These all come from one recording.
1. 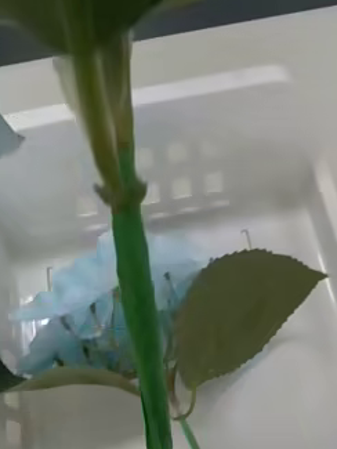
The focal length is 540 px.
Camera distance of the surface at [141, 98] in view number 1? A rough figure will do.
35cm
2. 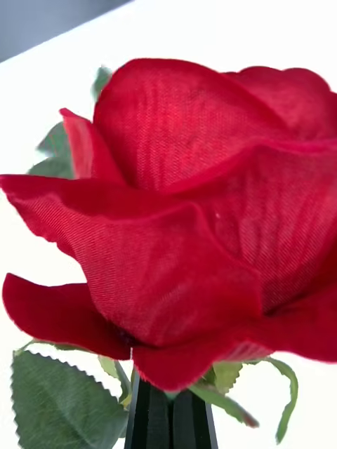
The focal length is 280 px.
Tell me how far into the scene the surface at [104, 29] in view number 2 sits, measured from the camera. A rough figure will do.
25cm
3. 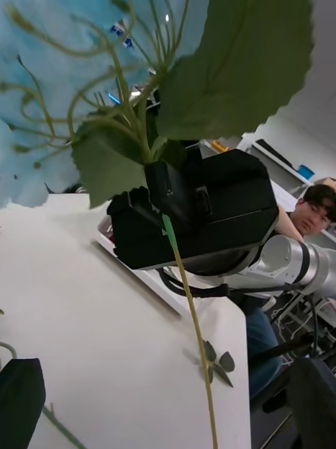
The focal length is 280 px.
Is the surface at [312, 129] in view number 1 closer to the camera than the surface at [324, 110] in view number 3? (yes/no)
Yes
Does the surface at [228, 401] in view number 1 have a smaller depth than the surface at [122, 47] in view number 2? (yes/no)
No
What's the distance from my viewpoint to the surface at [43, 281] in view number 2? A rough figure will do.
26cm
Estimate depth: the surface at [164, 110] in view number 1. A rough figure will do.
35cm
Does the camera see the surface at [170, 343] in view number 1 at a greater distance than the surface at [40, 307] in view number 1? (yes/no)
No
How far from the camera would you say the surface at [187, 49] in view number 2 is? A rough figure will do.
24cm
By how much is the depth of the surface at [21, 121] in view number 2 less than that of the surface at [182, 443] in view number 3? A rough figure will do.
14cm
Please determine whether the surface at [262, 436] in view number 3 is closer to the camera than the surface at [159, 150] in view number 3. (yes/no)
No
